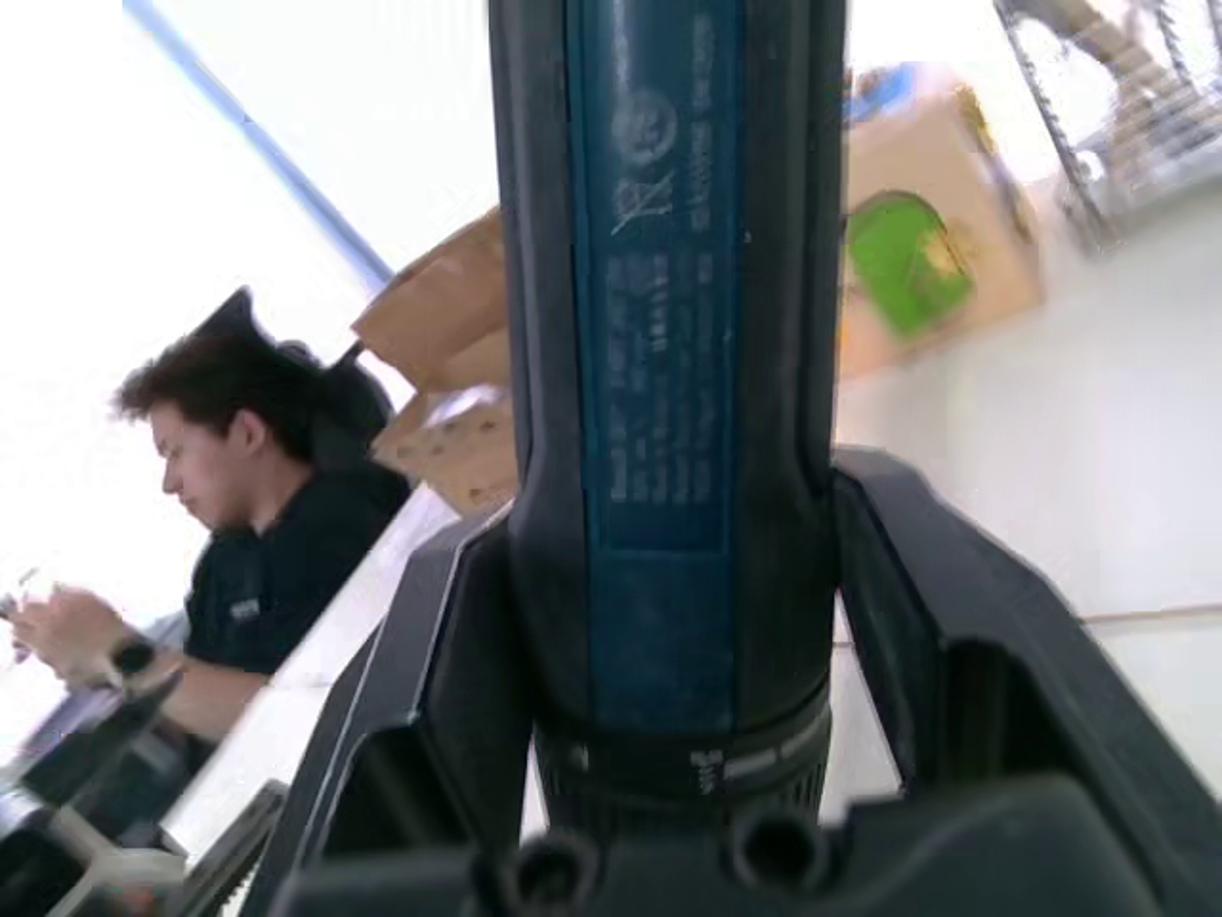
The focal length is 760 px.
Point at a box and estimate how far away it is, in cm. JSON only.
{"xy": [440, 319], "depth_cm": 63.6}
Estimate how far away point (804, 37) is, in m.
0.061
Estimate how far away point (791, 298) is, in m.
0.066
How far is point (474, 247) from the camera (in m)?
0.633
